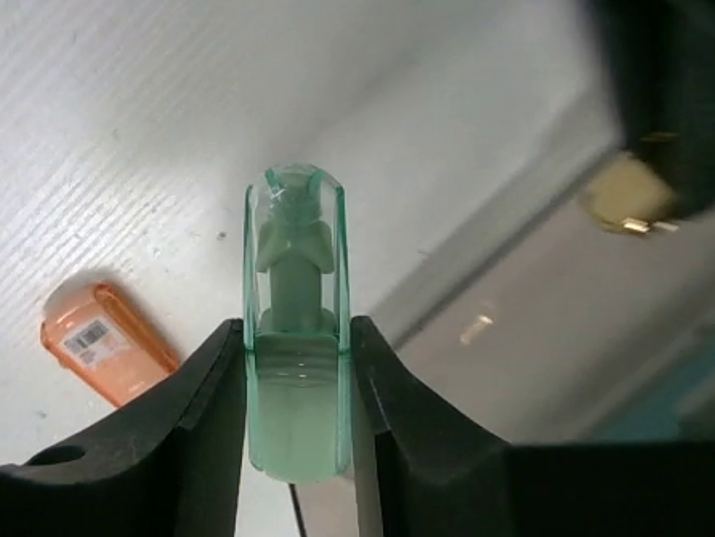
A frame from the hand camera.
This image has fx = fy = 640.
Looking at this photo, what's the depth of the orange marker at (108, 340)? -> 19.7 cm
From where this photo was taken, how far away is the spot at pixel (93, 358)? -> 19.8 cm
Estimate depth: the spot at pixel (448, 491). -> 4.4 cm
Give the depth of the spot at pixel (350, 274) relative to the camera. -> 22.7 cm
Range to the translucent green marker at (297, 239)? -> 13.9 cm
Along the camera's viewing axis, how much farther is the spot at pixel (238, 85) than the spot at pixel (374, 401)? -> 8.7 cm
